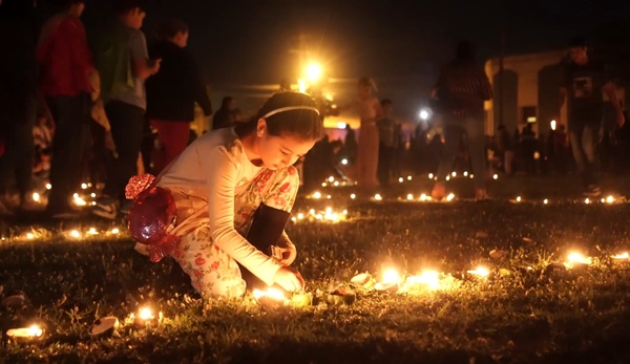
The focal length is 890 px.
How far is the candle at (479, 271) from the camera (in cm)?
486.5
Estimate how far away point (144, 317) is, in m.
3.895
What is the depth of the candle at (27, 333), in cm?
365.4
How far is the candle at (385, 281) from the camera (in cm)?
460.4
